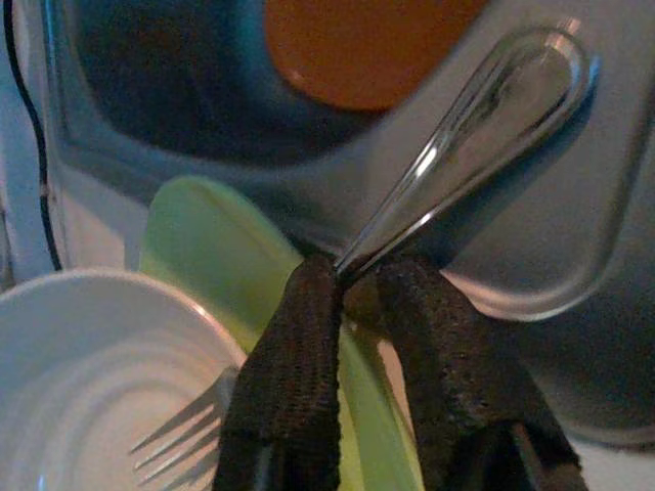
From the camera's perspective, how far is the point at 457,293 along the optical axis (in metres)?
0.081

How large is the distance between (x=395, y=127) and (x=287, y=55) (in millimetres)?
279

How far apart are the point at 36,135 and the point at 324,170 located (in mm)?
361

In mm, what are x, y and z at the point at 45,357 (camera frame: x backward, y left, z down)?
(-169, 115, 45)

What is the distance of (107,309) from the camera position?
0.520ft

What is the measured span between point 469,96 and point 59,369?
18.5cm

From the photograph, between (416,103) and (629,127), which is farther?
(416,103)

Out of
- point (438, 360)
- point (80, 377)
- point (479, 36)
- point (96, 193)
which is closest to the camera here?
point (438, 360)

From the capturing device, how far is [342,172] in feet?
0.399

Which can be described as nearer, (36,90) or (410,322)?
(410,322)

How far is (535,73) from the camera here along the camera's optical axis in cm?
8.1

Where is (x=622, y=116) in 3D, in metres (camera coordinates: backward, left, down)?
(-0.072, -0.051, -0.023)

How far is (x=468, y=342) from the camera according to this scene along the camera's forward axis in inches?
2.62

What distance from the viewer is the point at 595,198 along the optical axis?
7.7 cm

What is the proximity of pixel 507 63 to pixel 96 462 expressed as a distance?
0.694 ft

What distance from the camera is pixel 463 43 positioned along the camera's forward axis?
9.2 centimetres

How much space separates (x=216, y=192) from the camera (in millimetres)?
141
